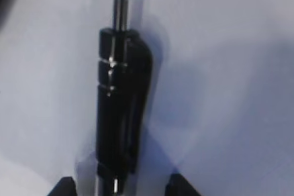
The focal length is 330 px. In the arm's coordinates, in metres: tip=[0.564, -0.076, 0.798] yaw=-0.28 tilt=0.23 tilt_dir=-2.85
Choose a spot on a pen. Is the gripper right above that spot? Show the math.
Pen: at (116, 170)
Where the gripper would land: (119, 186)
Error right in the image ≈ 0.000 m
Error up in the image ≈ 0.014 m
Image right, in the arm's axes = (cos(yaw), sin(yaw)) = (cos(-0.28), sin(-0.28)) = (0.961, -0.276)
Image up, in the arm's axes = (-sin(yaw), cos(yaw)) = (0.276, 0.961)
Move = error right · image right + error up · image up = 0.000 · (0.961, -0.276) + 0.014 · (0.276, 0.961) = (0.004, 0.013) m
Goal = tip + move = (0.564, -0.076) + (0.004, 0.013) = (0.568, -0.063) m
Distance to move = √(0.004² + 0.013²) = 0.014 m
Lined up (within 0.02 m)? 0.014 < 0.02, so yes
